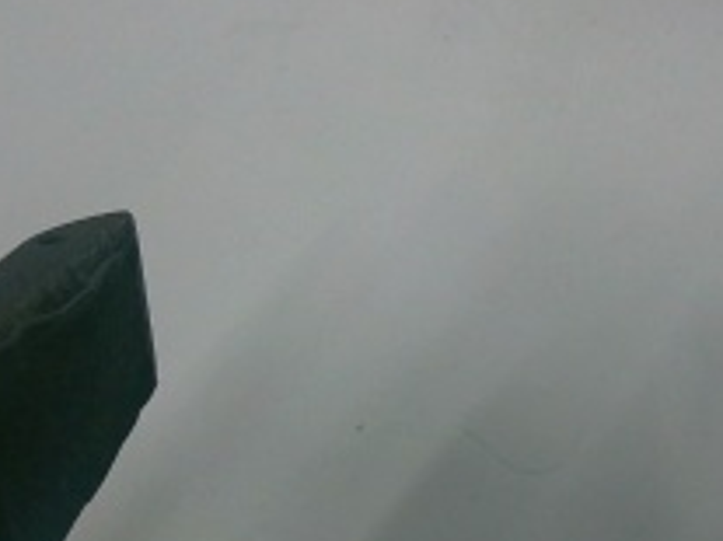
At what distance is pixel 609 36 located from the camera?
17.4cm

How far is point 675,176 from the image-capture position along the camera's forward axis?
0.149 meters

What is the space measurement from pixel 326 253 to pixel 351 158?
26 mm

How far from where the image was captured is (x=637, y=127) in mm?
158

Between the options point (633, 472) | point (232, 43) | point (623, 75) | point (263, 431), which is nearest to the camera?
point (633, 472)

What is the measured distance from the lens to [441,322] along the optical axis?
0.145 meters

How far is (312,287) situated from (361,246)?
0.014 metres

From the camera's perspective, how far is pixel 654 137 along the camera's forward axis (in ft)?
0.510

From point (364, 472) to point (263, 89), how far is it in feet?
0.346

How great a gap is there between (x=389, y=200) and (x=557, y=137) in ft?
0.127

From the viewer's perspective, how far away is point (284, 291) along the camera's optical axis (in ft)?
0.521

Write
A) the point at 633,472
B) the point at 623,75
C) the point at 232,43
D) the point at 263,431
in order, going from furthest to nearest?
1. the point at 232,43
2. the point at 623,75
3. the point at 263,431
4. the point at 633,472

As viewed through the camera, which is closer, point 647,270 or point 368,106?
point 647,270

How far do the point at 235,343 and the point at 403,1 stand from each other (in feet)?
0.338

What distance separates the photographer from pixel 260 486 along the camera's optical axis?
136mm

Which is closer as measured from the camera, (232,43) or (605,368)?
(605,368)

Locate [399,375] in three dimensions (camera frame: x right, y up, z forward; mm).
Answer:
(7, -20, 141)

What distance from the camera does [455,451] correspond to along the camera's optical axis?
0.130 meters

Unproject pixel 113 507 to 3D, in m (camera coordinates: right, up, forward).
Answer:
(-0.045, -0.044, 0.142)

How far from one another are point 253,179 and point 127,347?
0.097 metres

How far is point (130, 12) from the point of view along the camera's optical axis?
0.748ft

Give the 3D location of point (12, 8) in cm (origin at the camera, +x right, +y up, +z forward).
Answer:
(-10.8, 8.2, 24.6)

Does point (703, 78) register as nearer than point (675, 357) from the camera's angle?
No
